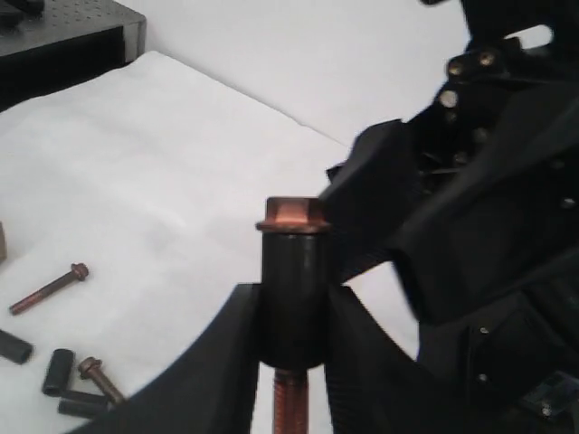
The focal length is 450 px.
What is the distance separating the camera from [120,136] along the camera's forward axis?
2.051 ft

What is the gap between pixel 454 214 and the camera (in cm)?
13.0

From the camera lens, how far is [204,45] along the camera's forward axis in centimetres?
81.4

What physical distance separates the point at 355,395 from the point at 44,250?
45.5cm

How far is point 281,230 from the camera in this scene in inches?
4.27

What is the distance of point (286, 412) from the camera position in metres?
0.108

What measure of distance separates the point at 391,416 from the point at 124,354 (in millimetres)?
384

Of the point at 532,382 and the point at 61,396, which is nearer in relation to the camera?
the point at 61,396

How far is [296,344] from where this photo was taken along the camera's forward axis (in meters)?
0.106

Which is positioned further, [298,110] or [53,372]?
[298,110]

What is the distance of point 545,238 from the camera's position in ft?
0.451

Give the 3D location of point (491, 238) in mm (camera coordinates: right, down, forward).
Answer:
(60, 12, 133)

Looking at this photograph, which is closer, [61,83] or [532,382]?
[532,382]

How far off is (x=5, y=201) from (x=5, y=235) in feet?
0.166

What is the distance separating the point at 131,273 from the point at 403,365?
1.400 ft

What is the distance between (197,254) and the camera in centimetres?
50.6

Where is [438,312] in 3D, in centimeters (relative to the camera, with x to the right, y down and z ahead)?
(4.2, 3.3, 12.7)

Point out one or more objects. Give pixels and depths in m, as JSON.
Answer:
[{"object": "black cylindrical sleeve", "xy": [291, 281], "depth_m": 0.108}]
